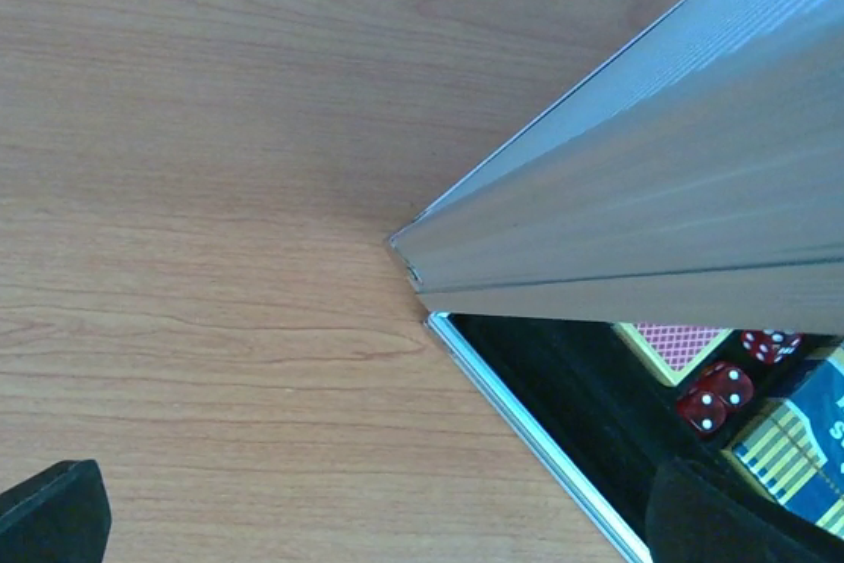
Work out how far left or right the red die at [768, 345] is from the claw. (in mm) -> right 162
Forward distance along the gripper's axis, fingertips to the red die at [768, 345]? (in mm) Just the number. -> 140
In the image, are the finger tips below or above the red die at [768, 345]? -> below
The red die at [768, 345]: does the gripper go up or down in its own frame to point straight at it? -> down
